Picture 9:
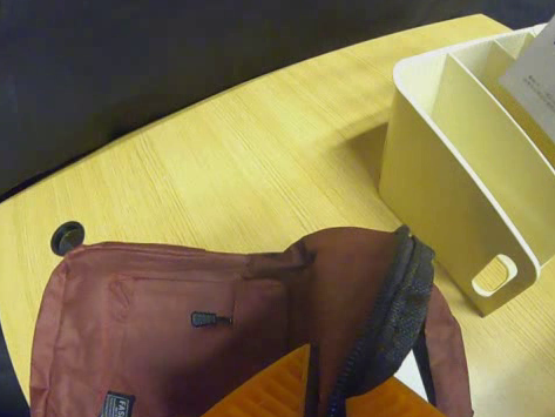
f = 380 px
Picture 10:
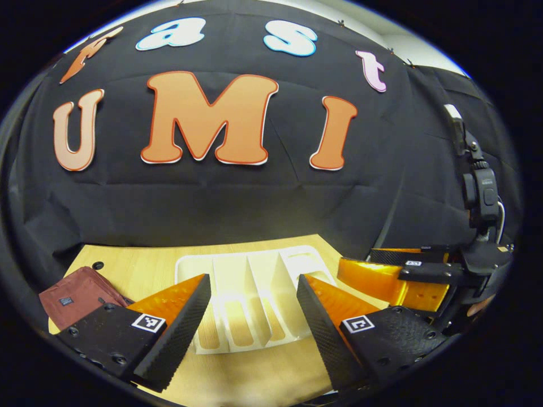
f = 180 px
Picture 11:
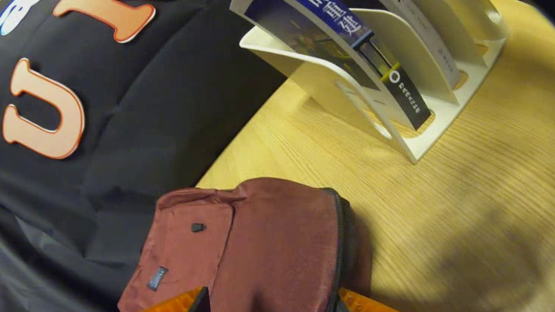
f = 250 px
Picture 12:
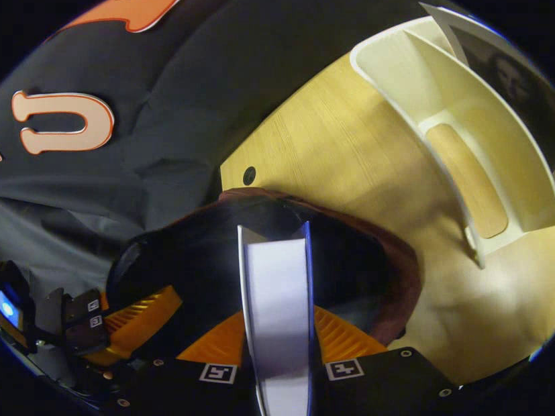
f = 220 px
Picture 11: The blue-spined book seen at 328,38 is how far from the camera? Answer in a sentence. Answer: Measured from the camera, the blue-spined book seen at 328,38 is 7.2 inches away.
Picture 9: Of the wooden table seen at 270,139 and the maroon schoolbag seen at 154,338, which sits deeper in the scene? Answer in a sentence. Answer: Of the wooden table seen at 270,139 and the maroon schoolbag seen at 154,338, the one with the larger depth is the wooden table.
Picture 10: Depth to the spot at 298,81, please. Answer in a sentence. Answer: The distance from the camera to the spot at 298,81 comes out to 17.2 inches.
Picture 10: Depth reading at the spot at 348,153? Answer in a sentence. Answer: The distance from the camera to the spot at 348,153 is 25.1 inches.
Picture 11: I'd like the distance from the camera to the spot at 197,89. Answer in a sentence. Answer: From the lens, the spot at 197,89 is about 21.4 inches away.
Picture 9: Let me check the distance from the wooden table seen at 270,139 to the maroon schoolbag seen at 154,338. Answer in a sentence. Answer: Measured in 3D, the distance from the wooden table seen at 270,139 to the maroon schoolbag seen at 154,338 is 13.1 inches.
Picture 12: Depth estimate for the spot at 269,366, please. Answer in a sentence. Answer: Along the camera's viewing axis, the spot at 269,366 is 3.7 inches out.
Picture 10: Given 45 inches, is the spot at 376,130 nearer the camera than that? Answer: Yes
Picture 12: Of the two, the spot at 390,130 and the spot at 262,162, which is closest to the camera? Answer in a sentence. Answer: The nearer to the camera, of the spot at 390,130 and the spot at 262,162, is the spot at 390,130.
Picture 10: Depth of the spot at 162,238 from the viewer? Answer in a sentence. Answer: The spot at 162,238 appears at a camera distance of 22.8 inches.
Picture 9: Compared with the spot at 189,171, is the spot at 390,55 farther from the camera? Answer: Yes
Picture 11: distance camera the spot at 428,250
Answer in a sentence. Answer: Relative to the camera, the spot at 428,250 sits at a depth of 6.3 inches.
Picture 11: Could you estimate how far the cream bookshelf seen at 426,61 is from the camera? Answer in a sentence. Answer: In camera coordinates, the cream bookshelf seen at 426,61 has a depth of 7.0 inches.
